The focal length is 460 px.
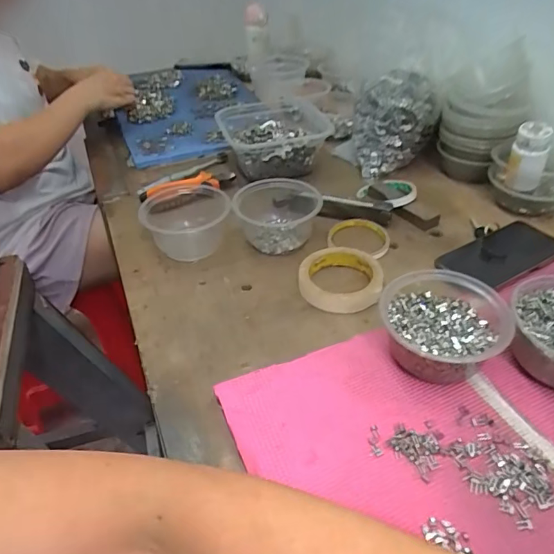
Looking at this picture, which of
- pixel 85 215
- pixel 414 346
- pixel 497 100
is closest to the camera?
pixel 414 346

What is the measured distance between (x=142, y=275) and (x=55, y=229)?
432mm

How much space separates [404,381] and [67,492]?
0.308 metres

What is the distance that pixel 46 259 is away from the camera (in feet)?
2.947

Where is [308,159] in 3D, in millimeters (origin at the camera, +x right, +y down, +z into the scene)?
(52, -192, 751)

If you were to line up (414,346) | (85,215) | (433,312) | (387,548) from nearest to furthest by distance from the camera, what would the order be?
1. (387,548)
2. (414,346)
3. (433,312)
4. (85,215)

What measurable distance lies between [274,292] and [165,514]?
0.332m

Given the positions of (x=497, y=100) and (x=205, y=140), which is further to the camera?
(x=205, y=140)

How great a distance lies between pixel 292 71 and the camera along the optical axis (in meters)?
1.149

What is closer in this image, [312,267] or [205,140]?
[312,267]

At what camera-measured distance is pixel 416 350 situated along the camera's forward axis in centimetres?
40.2

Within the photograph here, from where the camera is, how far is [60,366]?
78.5 cm

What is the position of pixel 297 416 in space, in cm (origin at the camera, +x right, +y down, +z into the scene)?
(1.8, 12.5, 41.2)

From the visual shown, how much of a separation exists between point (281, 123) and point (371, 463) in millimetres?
614

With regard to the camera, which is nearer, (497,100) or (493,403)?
(493,403)

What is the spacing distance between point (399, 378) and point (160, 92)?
2.930 ft

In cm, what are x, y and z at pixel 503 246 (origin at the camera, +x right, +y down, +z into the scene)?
(33.8, -4.6, 68.6)

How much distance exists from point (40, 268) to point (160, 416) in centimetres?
59.5

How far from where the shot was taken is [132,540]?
0.776 feet

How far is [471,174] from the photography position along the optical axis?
2.360 ft

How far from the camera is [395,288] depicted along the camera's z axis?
458mm

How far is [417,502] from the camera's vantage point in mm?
351

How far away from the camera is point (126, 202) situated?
70.9 centimetres
